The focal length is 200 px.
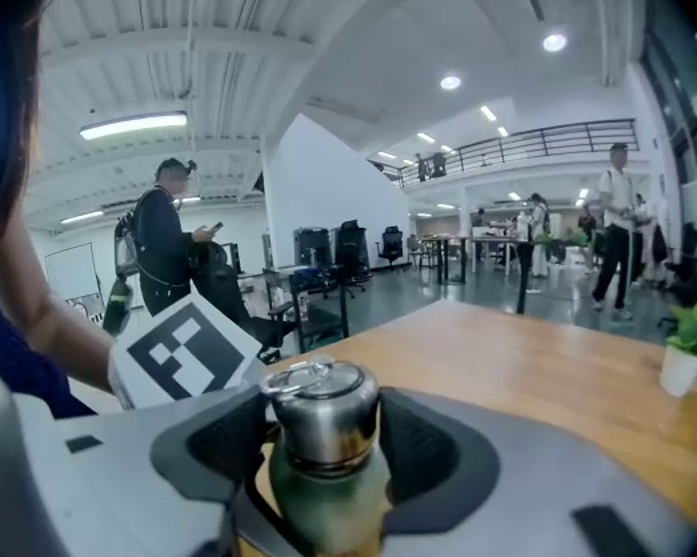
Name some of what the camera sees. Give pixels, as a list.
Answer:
- steel lid (321,427)

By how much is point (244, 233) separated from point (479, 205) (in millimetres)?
5545

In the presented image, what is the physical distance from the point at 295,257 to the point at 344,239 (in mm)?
782

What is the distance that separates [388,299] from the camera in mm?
2593

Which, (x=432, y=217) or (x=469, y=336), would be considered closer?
(x=469, y=336)

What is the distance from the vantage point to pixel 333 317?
6.057 ft

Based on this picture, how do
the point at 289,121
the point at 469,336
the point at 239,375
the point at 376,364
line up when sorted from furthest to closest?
the point at 289,121, the point at 469,336, the point at 376,364, the point at 239,375

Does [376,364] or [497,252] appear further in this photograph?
[497,252]

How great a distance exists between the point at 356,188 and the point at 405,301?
231.2 centimetres

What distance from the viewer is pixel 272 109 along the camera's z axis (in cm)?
183.0

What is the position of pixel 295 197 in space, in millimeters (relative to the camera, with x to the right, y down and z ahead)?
(-737, -1158, 2691)

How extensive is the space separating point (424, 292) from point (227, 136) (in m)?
3.452

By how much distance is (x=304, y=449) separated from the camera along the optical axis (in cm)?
6.3

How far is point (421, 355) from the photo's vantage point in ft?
1.566

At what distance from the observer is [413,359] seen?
1.525ft

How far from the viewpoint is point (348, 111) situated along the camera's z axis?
307.6cm

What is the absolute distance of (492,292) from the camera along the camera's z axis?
8.187ft

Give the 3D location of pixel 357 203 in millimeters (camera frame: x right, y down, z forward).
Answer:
(190, -1388, 3619)
